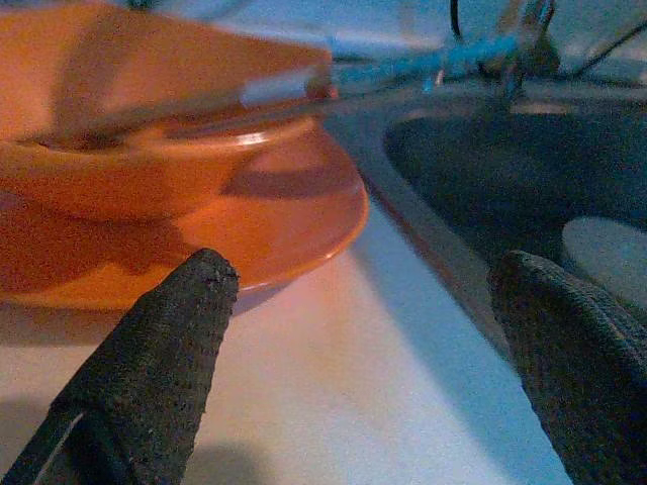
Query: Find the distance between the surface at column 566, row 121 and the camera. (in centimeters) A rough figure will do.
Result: Around 45 cm
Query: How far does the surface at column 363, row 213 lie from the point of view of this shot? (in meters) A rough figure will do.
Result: Around 0.20 m
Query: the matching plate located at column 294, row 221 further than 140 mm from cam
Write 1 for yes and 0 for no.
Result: 1
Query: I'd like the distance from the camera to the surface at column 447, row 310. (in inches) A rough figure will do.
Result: Around 7 in
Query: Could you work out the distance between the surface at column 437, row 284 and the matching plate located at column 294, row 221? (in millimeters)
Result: Around 74 mm
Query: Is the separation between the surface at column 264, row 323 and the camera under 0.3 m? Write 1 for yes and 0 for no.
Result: 1
